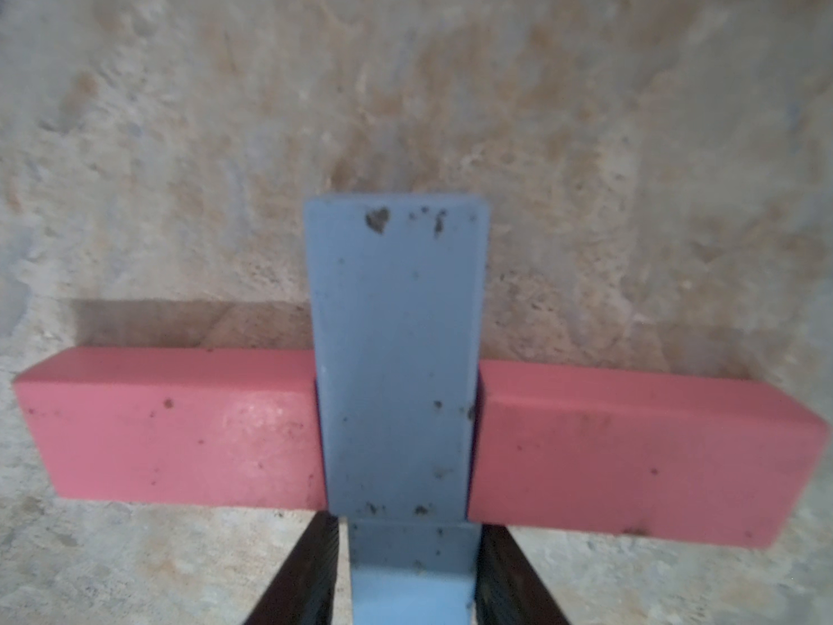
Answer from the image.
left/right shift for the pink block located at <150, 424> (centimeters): left: 5
